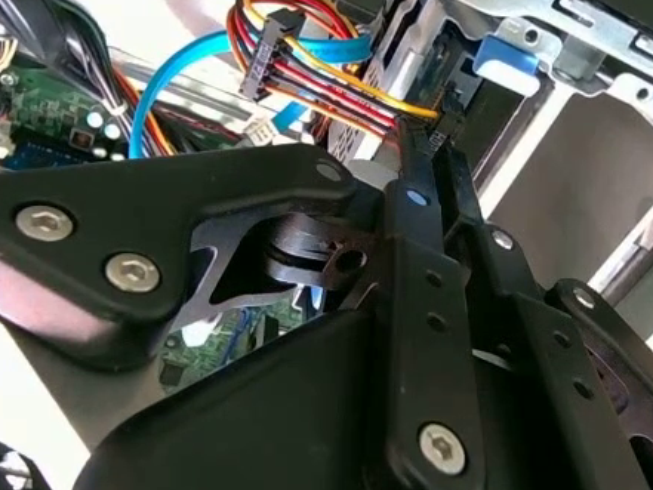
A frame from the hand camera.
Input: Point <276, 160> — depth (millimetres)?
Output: Looks like 112mm.
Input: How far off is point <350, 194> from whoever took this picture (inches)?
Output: Somewhere near 4.6in.
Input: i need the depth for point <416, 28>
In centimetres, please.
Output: It's roughly 16.4cm from the lens.
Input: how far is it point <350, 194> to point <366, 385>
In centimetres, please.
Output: Roughly 4.5cm in a straight line.
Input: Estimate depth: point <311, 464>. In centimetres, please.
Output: Maybe 6.9cm.
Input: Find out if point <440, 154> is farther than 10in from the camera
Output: No.
